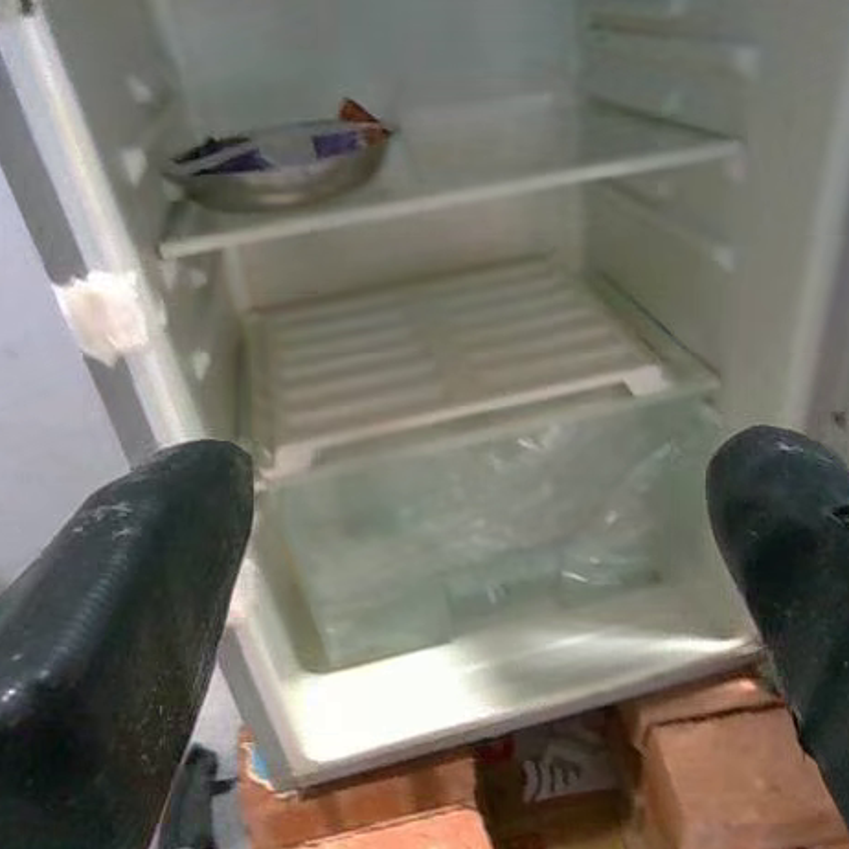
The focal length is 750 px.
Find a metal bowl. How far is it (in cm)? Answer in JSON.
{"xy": [282, 162], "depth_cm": 47.5}
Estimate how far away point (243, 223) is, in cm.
47.1
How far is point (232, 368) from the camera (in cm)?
60.7
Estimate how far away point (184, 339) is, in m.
0.459
